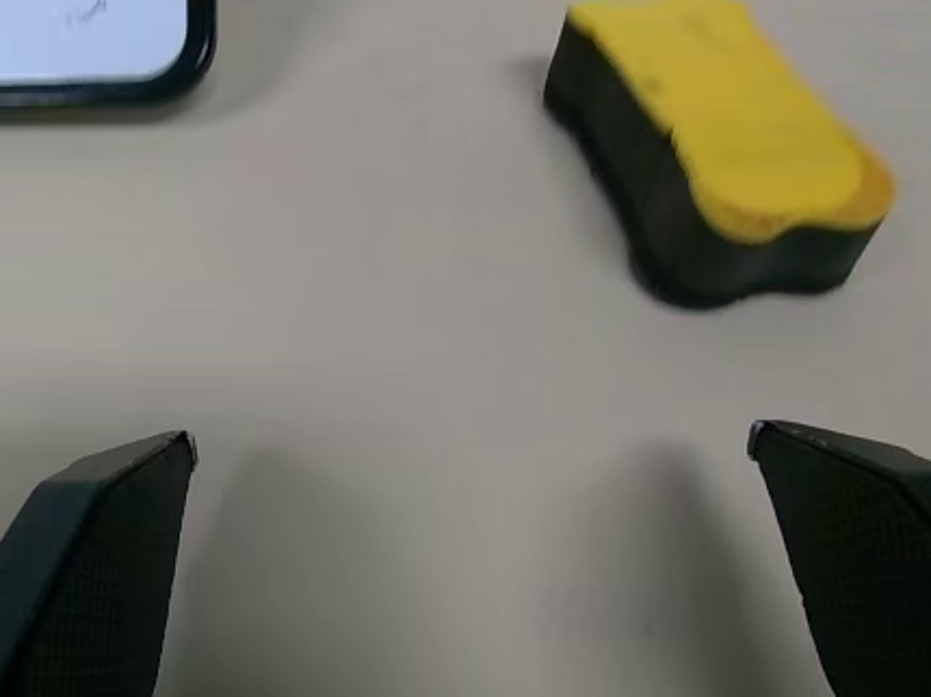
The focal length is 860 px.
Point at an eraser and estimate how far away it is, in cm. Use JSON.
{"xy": [743, 191], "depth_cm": 12.4}
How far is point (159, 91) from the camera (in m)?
0.151
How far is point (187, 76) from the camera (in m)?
0.151
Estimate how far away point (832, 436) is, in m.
0.092
